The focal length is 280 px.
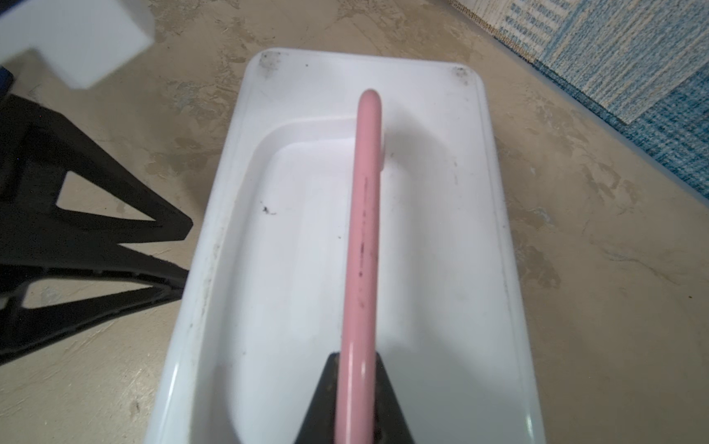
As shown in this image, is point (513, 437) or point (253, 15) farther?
point (253, 15)

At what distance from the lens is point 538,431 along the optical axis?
10.2 centimetres

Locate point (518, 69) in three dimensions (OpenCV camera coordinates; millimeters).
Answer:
(205, -179, 343)

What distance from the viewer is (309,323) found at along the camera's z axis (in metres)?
0.116

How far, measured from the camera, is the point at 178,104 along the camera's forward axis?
0.992 feet

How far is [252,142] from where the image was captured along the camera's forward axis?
13.3 centimetres

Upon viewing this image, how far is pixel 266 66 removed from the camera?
0.151 meters

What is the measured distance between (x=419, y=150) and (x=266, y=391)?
0.390 feet

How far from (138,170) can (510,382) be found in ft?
1.093

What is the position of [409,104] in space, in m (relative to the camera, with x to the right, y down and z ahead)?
(0.030, -0.060, 0.150)

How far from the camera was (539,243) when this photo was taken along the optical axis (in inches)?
10.23

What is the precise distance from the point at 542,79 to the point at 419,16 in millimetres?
178

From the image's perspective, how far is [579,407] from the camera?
213mm

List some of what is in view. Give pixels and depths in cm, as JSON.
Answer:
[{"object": "blue-and-cream wall", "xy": [647, 56], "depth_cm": 28.7}, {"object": "mottled beige desk", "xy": [604, 291], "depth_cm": 24.6}, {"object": "white lid", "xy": [297, 245], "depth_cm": 12.8}]

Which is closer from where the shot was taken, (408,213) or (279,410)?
(279,410)

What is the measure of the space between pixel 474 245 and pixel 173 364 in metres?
0.123

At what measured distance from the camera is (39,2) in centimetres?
6.8

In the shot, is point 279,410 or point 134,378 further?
point 134,378
